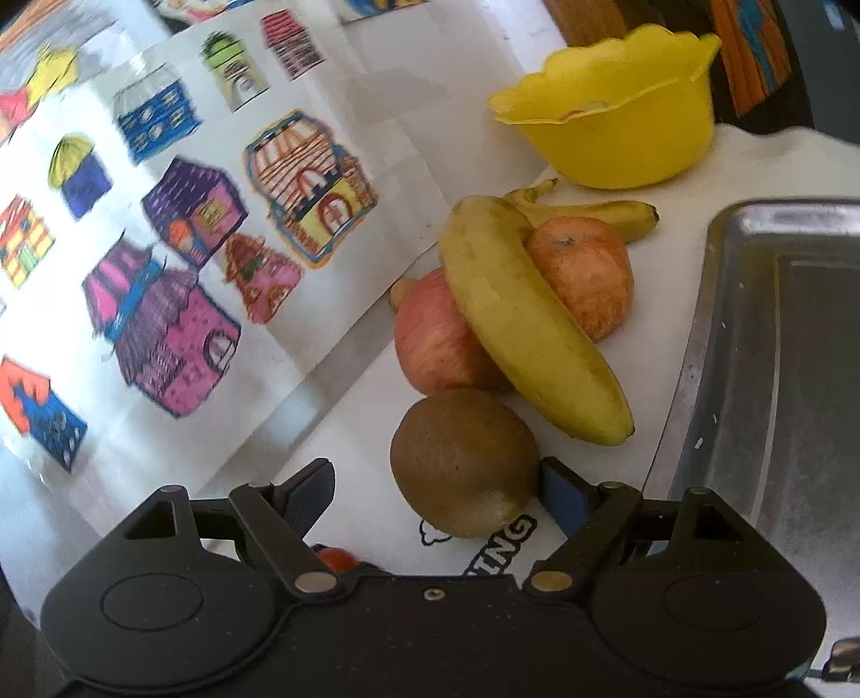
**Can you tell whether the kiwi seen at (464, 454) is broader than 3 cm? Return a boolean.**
true

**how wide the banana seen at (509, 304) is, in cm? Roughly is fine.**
It's about 3 cm across.

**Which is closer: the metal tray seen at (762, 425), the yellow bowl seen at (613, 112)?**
The metal tray is closer.

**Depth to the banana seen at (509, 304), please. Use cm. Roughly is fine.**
I'd estimate 13 cm.

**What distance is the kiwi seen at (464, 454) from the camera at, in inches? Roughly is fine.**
That's 5 in.

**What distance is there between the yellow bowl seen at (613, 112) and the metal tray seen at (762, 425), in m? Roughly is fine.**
It comes to 0.21 m.

